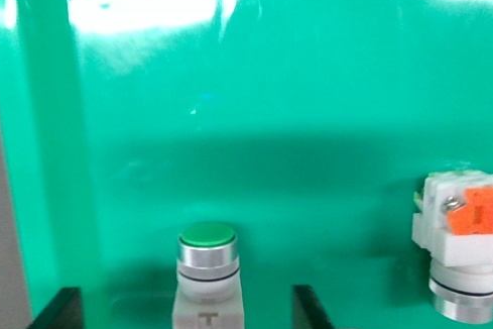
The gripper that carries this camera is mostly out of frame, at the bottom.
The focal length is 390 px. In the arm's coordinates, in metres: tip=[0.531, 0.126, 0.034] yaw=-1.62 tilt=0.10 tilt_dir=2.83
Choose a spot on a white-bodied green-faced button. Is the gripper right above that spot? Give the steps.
White-bodied green-faced button: at (208, 309)
Where the gripper would land: (188, 314)
Gap right in the picture ≈ 0.009 m
Gap up in the picture ≈ 0.002 m
Picture right, in the arm's axes = (cos(yaw), sin(yaw)) = (cos(-1.62), sin(-1.62)) = (-0.049, -0.999)
Picture up, in the arm's axes = (-sin(yaw), cos(yaw)) = (0.999, -0.049)
Move = gap right × picture right + gap up × picture up = 0.009 × (-0.049, -0.999) + 0.002 × (0.999, -0.049) = (0.002, -0.009) m
New position = tip + move = (0.531, 0.126) + (0.002, -0.009) = (0.533, 0.117) m
Length of the move = √(0.002² + (-0.009)²) = 0.009 m
Lined up (within 0.02 m)? 0.009 < 0.02, so yes
